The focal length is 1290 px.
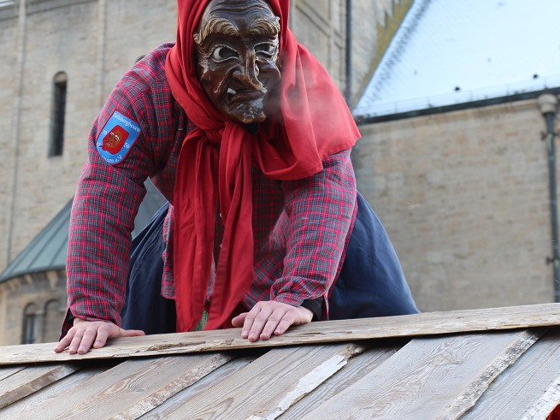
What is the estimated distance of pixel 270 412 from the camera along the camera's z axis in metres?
2.73

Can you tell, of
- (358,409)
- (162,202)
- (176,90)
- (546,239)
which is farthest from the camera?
(546,239)

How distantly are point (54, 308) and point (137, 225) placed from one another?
9.39 feet

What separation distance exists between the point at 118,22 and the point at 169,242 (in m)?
17.8

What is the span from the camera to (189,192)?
406cm

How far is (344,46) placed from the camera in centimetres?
2255

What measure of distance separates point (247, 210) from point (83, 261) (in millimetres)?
528

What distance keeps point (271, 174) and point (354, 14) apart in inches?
758

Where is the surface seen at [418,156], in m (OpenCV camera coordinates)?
(2.28, -0.89, 21.42)

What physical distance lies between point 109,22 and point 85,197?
18.0 m

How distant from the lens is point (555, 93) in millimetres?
20464

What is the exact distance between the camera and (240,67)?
381 cm

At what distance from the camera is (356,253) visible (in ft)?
13.4

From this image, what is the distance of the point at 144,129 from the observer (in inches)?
159

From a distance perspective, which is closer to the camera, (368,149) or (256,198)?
(256,198)

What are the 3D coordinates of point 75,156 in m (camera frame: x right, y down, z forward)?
(-3.39, -0.88, 21.29)

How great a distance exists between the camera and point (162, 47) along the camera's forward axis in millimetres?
4223

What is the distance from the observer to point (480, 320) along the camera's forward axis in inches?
120

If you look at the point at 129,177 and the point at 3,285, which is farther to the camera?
the point at 3,285

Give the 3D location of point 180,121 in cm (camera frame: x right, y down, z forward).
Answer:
(-31, -28, 408)

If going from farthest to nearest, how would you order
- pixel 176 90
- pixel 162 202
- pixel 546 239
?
1. pixel 546 239
2. pixel 162 202
3. pixel 176 90

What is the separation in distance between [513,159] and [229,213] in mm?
17185

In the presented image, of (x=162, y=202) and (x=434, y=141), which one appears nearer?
(x=162, y=202)
